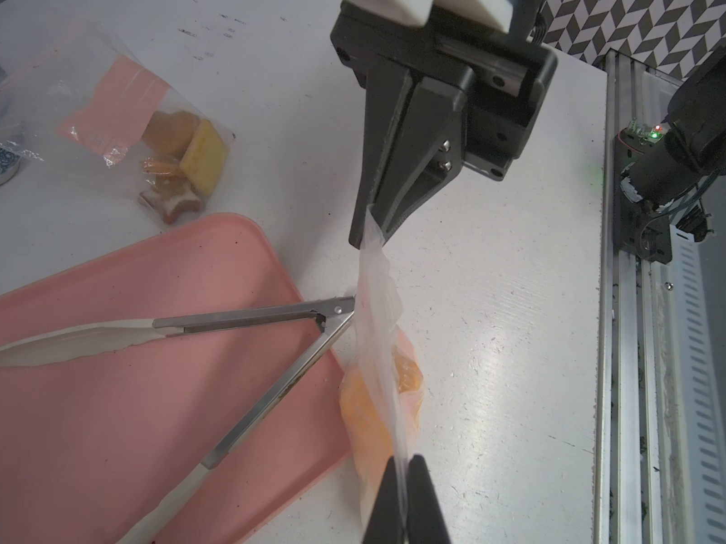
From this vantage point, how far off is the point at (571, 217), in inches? 13.8 inches
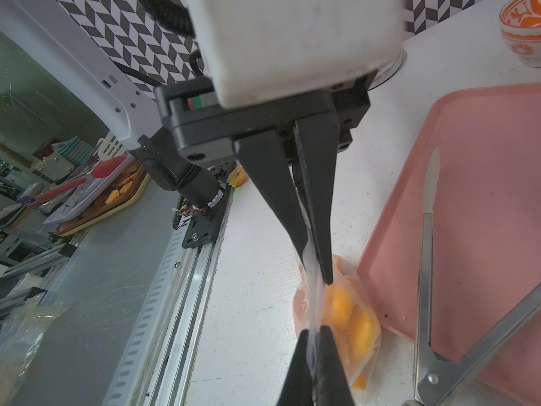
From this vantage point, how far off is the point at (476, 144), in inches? 9.2 inches
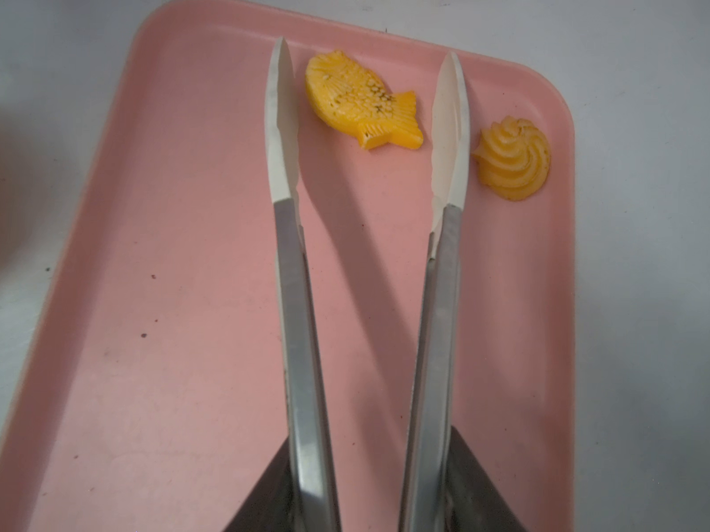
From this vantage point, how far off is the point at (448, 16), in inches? 7.6 inches
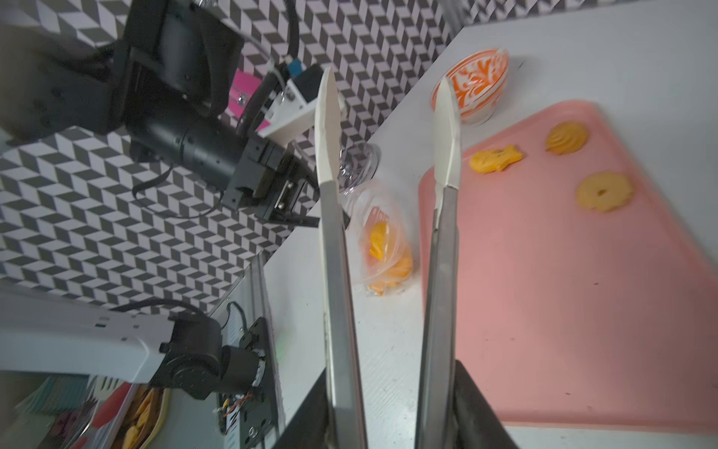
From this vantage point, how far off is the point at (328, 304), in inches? 3.4 inches
